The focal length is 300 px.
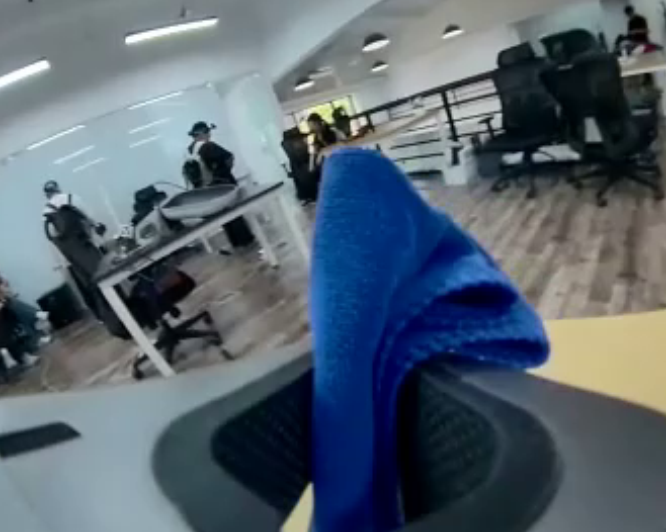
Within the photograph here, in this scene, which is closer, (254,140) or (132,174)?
(132,174)

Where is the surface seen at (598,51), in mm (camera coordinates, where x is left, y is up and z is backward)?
(-1303, 989, -917)

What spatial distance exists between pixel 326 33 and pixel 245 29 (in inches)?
75.56

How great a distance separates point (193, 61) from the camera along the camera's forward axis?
3993 mm

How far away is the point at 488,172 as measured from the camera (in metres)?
2.596

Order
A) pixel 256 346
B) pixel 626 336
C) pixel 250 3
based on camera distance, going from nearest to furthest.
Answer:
pixel 626 336
pixel 256 346
pixel 250 3

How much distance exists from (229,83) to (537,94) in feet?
15.252

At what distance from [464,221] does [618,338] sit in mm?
2059

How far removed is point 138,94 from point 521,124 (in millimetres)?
5095

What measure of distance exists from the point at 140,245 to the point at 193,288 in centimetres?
44.0

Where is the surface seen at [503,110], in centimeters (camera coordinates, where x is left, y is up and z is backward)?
(-144.3, 127.7, -210.6)

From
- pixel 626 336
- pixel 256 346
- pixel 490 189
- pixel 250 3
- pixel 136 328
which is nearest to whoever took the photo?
pixel 626 336

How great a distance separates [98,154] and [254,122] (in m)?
2.537

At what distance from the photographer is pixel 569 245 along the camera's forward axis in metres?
1.369

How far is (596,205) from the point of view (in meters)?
1.506

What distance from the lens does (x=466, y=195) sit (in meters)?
2.487

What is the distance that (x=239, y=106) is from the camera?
15.235 feet

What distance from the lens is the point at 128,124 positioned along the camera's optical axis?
391.2 cm

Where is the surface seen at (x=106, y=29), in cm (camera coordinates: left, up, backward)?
(338.1, 308.8, -302.2)

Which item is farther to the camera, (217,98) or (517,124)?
(217,98)

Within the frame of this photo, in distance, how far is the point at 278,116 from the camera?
497.9cm

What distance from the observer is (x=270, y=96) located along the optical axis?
4828 mm

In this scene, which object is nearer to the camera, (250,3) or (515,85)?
(515,85)
